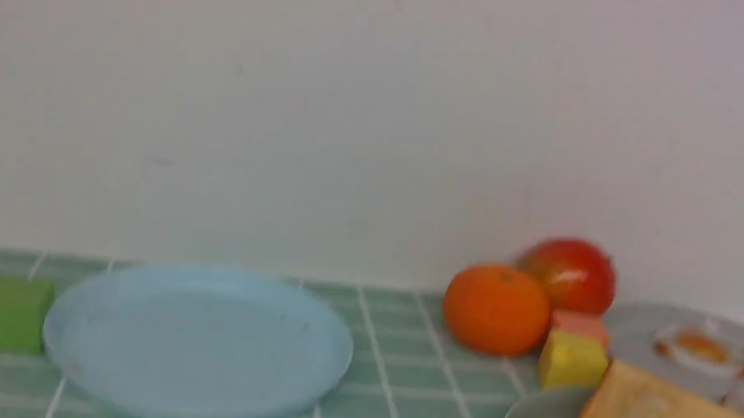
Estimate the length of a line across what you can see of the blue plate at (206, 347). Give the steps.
True size ≈ 18.1 cm
Edge pixels: (46, 344), (352, 351)
Size in pixels = √((352 − 46)² + (351 − 344)²) = 306 px
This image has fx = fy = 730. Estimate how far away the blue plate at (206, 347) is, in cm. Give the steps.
Distance from the camera = focal length × true size / size in pixels = 730 × 18.1 / 306 = 43.2 cm
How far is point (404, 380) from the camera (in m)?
0.477
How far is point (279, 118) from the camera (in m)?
0.531
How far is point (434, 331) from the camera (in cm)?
54.6
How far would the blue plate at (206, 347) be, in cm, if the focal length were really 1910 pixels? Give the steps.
Distance from the camera = focal length × true size / size in pixels = 1910 × 18.1 / 306 = 113.0 cm
